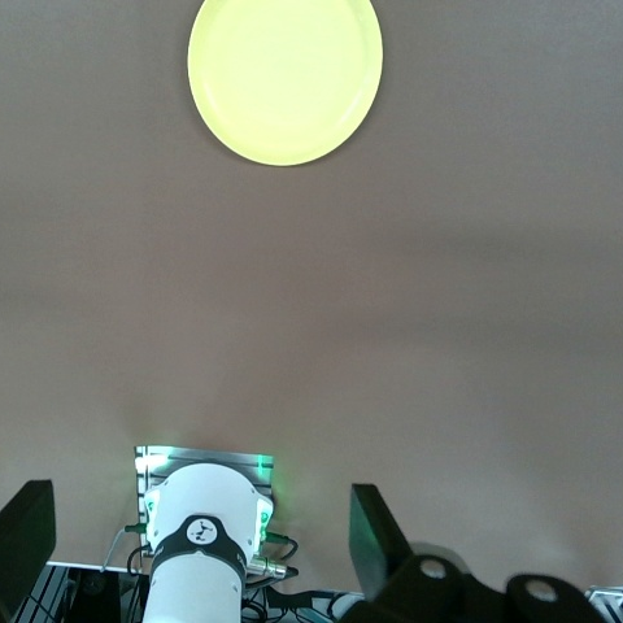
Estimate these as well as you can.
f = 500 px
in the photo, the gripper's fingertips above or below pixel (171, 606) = above
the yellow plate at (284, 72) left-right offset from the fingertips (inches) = right: 2.2
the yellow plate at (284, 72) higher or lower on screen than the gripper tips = higher
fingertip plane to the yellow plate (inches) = 13.9
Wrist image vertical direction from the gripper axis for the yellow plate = up
